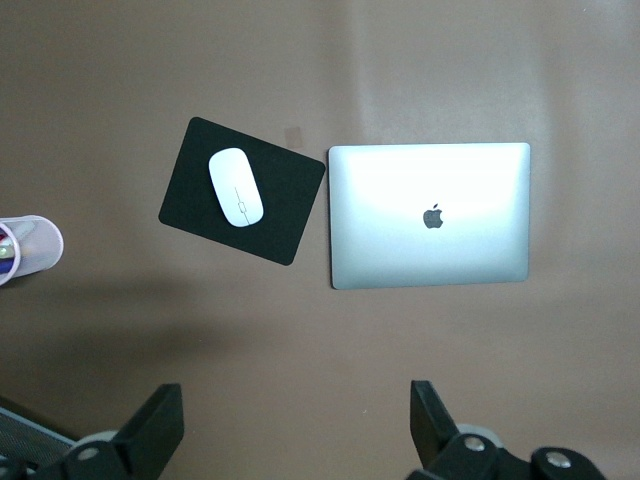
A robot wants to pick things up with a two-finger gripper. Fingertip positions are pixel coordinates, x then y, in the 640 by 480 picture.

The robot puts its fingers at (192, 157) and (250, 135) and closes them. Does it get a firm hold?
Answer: No

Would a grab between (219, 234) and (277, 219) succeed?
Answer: No

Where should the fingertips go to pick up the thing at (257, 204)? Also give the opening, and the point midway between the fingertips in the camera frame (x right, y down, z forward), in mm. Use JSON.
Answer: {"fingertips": [[212, 195], [262, 179]], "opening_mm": 76, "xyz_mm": [-124, -82, 557]}

